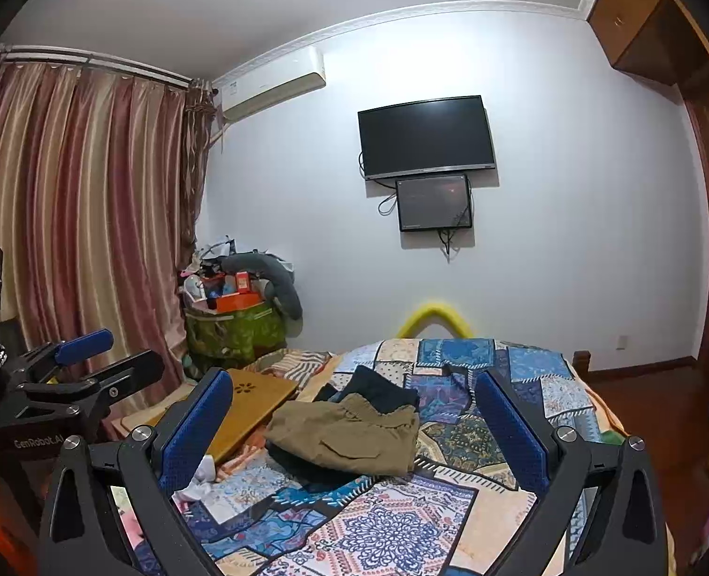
Prompt: Depth to the dark garment seen at 384,389, please. (Unit: metres)
Response: 0.68 m

Prompt: I'd like the distance from the camera to the wooden lap desk seen at 249,404. (Unit: metres)
Response: 0.81 m

Prompt: Which is at less depth: the patchwork quilt seen at 390,525 or the surface at 560,161?
Response: The patchwork quilt seen at 390,525

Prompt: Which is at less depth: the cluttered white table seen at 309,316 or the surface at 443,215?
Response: I can't tell, because I don't see any cluttered white table.

Prompt: What's the camera's distance to the green bin seen at 234,333, in metres?
Response: 1.58 m

